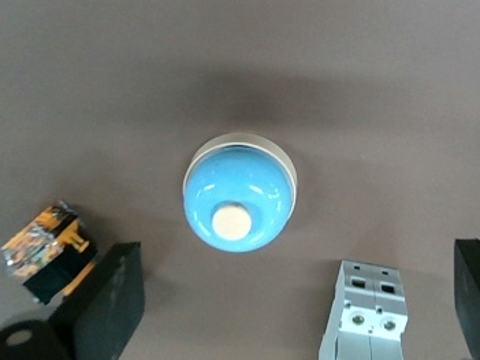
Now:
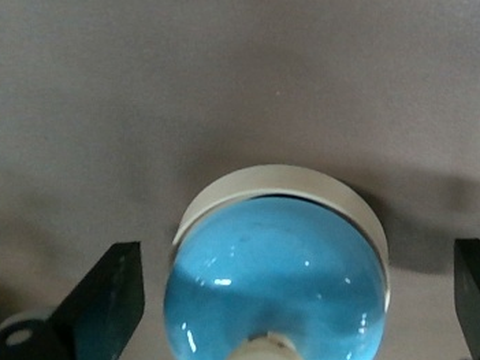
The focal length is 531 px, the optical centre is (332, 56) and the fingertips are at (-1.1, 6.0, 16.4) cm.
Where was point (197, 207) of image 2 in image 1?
[195, 159]
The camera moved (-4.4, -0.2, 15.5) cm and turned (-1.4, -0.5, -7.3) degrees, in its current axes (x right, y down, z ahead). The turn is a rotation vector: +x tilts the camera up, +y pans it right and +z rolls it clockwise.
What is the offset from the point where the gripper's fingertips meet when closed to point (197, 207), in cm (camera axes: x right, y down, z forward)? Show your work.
Same point in image 1: (195, 159)
Lens distortion: small
Without the rotation = (195, 159) rotated by (1.4, 0.5, 7.3) degrees = (189, 128)
Parallax in y = 128 - 207 = -79 px
Pixels from centre = 128 - 56 = 72 px
Depth = (focal length × move down - pixels from centre × move ahead) / parallax = (531 × (-0.2) - 72 × 15.5) / (-79) = (-106.2 - 1116) / (-79) = -1222.2 / (-79) = 15.5 cm
Right of the camera = (x - centre x) × depth / focal length = (197 - 332) × 15.5 / 531 = -3.9 cm
Down from the camera = (y - centre y) × depth / focal length = (207 - 56) × 15.5 / 531 = 4.4 cm
From the fingertips = (right, down, depth) - fingertips = (-3.9, 4.4, 15.5) - (-1.1, 6.0, 16.4) = (-2.8, -1.6, -0.9) cm
Between the fingers? maybe
